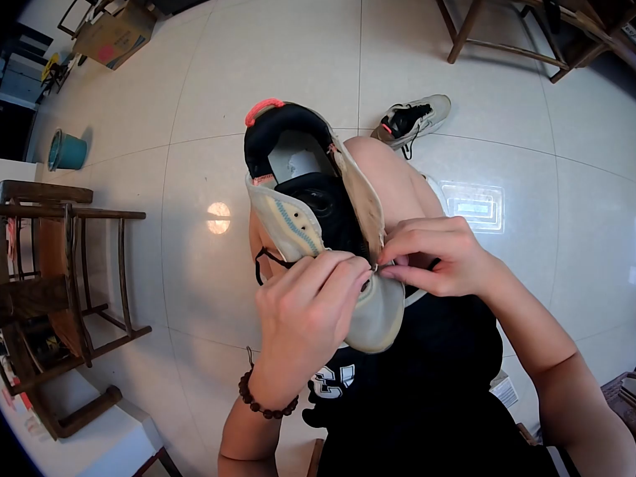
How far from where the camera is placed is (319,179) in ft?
0.751

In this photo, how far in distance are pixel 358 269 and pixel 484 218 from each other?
28.16 inches

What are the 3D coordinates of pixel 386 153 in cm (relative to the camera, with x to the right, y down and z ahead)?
(9.0, -11.3, 32.1)

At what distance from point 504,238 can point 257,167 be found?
833mm

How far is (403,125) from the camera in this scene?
0.677 m

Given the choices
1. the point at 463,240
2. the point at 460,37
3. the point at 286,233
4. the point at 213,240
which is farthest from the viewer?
the point at 213,240

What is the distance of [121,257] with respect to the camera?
826mm

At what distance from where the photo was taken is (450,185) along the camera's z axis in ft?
2.359

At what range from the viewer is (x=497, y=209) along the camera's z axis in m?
0.696

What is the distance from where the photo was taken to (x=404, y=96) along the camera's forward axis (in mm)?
735

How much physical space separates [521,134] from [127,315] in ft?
5.688

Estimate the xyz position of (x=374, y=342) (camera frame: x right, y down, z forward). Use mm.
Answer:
(65, 124, 279)

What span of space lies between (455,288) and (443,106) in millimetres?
683

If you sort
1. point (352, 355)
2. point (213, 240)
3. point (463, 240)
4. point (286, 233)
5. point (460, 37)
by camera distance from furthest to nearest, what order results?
1. point (213, 240)
2. point (460, 37)
3. point (352, 355)
4. point (286, 233)
5. point (463, 240)

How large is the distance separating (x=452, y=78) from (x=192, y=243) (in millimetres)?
1151

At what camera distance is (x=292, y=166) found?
27.4 cm

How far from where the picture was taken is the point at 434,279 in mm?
232

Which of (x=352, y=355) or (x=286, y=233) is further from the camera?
(x=352, y=355)

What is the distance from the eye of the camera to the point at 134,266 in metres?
0.993

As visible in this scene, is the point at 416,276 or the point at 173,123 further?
the point at 173,123

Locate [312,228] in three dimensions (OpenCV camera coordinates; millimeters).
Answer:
(-5, -9, 236)

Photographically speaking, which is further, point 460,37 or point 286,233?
point 460,37

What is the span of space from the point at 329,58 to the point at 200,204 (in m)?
0.724
